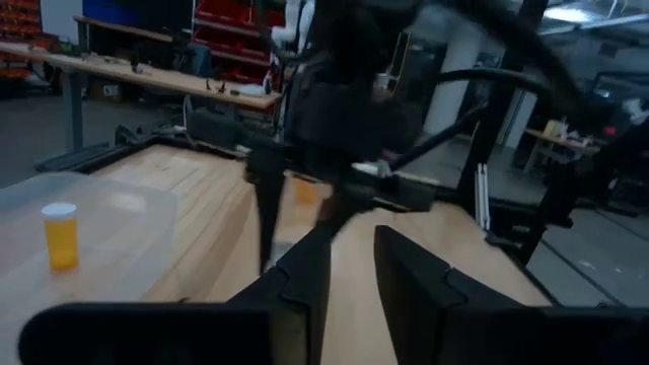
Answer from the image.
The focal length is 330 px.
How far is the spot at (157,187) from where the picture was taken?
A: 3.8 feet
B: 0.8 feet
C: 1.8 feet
C
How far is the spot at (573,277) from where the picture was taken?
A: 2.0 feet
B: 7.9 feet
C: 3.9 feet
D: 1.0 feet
B
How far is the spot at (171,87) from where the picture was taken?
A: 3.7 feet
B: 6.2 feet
B
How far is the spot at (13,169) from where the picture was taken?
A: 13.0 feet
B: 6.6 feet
B
